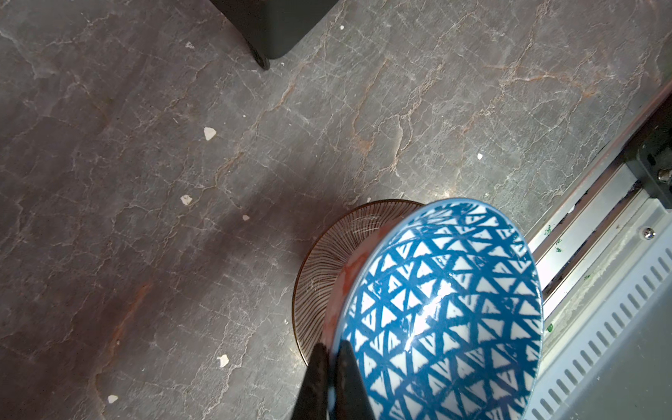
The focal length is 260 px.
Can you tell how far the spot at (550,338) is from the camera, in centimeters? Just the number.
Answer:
23.0
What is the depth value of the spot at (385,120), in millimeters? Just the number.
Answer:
208
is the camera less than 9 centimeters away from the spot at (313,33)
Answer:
No
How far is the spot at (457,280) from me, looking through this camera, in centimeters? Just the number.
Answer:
15.0
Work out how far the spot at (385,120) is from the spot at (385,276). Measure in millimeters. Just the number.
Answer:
118
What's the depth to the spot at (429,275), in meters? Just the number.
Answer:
0.152
